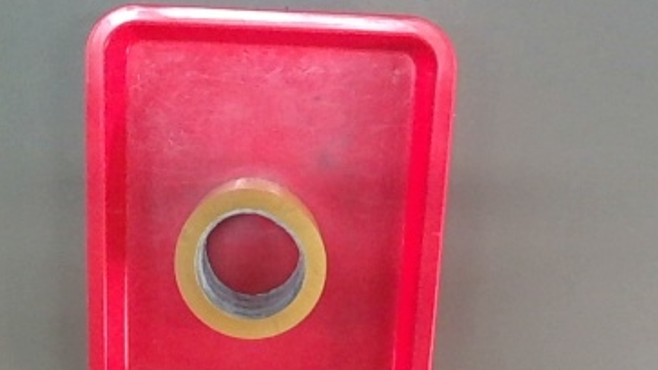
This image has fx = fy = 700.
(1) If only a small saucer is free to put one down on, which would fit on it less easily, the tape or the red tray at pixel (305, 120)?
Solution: the red tray
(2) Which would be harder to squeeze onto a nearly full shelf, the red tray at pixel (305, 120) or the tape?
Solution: the red tray
